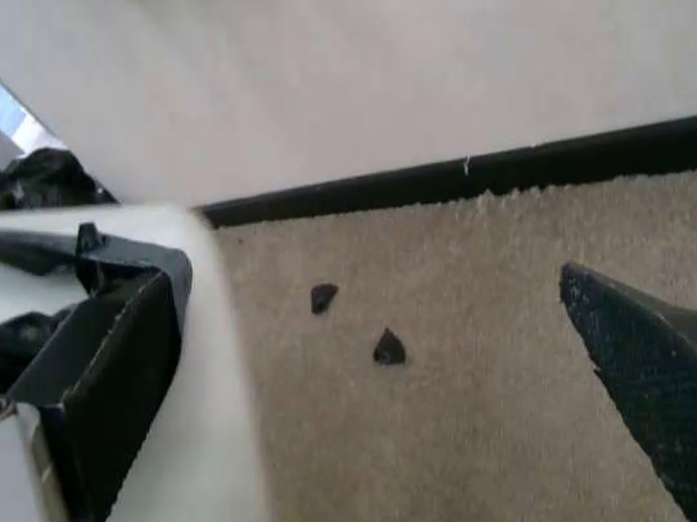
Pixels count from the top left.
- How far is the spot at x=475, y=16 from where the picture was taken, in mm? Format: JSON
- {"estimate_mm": 421}
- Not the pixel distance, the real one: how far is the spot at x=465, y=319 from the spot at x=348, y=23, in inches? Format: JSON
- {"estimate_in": 11.5}
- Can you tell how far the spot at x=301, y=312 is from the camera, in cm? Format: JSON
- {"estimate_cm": 64.1}
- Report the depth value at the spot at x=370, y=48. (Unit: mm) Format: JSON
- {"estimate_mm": 481}
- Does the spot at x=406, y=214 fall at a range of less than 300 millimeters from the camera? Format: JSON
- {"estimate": false}
